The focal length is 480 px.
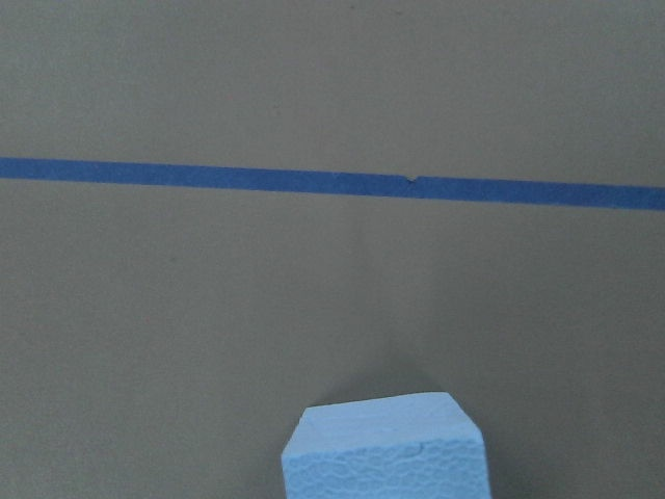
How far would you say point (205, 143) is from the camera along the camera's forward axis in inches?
8.83

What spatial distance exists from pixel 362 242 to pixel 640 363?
127mm

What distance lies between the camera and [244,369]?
0.707 ft

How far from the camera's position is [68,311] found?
0.735ft

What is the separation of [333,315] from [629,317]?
0.126 metres

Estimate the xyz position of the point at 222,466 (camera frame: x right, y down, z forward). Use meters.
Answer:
(-0.049, 0.095, 0.213)

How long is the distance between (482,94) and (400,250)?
0.259 ft

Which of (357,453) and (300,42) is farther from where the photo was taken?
(300,42)

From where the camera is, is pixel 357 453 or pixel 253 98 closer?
pixel 357 453

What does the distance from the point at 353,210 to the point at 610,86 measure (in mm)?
125

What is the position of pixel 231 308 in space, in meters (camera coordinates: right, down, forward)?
(-0.046, 0.026, 0.218)

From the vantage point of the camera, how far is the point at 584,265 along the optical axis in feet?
0.677

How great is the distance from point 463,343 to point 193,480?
0.134 meters

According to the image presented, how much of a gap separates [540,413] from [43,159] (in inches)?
10.01

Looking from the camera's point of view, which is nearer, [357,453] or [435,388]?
[357,453]

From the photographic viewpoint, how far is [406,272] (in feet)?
0.697

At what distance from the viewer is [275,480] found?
0.692 feet

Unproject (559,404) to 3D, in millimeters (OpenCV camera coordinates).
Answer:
(96, 65, 203)

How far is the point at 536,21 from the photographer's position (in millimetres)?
216

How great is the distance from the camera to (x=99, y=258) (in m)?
0.225

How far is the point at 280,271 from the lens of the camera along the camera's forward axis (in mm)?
217
